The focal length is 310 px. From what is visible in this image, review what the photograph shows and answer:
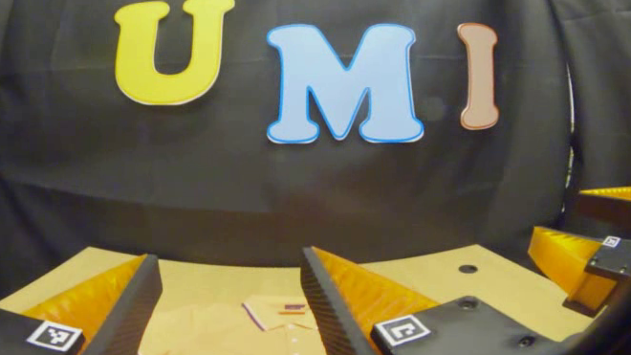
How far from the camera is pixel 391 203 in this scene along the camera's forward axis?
80.6 cm

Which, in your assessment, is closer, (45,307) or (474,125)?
(45,307)

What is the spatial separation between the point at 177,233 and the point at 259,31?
0.658m

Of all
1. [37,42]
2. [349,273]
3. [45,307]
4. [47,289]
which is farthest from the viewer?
[37,42]

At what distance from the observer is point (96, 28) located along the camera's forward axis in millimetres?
646

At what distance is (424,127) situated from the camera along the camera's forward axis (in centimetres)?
78.4

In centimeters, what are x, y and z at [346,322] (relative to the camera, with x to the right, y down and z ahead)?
(1.4, 5.7, 9.5)

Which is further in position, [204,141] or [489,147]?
[489,147]

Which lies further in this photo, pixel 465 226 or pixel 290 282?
pixel 465 226

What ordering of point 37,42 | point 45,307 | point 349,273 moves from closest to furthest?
point 45,307 < point 349,273 < point 37,42

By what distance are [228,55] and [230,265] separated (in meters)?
0.636

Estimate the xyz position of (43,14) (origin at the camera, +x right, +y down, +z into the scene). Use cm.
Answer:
(-93.5, -62.6, 60.4)

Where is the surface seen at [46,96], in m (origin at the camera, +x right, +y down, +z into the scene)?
(-0.823, -0.254, 0.643)

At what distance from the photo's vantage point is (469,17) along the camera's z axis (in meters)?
0.759

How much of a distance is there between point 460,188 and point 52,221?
1233mm

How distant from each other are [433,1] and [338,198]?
711 mm

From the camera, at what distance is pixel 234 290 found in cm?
64.8

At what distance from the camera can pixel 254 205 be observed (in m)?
0.757

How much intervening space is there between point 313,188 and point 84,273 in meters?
0.623

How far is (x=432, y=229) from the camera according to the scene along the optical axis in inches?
33.30

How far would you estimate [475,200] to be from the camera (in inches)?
33.41

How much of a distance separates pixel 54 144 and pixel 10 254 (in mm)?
565

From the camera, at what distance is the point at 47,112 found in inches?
25.57
